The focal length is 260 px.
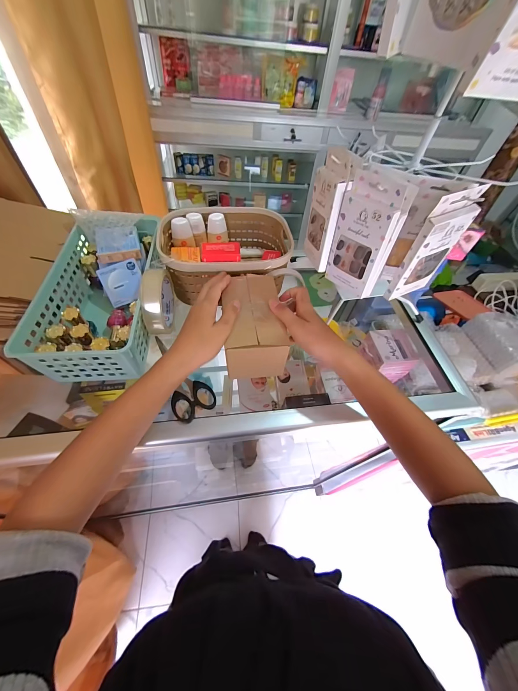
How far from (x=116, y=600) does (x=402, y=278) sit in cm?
132.8

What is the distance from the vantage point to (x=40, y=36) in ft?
1.900

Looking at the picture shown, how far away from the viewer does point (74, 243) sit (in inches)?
16.24

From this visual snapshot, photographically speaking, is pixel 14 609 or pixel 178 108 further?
pixel 178 108

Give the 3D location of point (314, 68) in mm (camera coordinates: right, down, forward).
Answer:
(315, -1558, 1440)

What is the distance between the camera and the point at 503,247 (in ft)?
6.651

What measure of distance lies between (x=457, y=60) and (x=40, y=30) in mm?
883

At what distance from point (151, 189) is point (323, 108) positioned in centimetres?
101.0

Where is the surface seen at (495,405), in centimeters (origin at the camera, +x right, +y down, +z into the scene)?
(54.3, 13.8, 58.8)

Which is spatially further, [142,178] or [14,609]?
[142,178]

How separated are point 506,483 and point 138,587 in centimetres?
170.6

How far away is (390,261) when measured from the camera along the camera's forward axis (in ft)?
1.232

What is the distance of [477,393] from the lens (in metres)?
0.541

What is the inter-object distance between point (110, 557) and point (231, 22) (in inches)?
89.12

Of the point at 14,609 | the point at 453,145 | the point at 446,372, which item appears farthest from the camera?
the point at 453,145

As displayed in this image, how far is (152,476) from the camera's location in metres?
1.192

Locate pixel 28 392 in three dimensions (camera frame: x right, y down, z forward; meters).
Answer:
(-0.526, 0.106, 0.584)

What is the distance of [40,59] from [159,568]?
1.645m

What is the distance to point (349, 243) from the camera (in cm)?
34.2

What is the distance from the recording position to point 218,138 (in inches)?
55.13

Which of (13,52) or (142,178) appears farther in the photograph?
(142,178)

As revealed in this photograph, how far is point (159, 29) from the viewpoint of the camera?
1247mm

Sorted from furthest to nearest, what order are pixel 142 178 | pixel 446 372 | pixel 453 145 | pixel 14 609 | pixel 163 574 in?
pixel 453 145 > pixel 142 178 > pixel 163 574 > pixel 446 372 > pixel 14 609
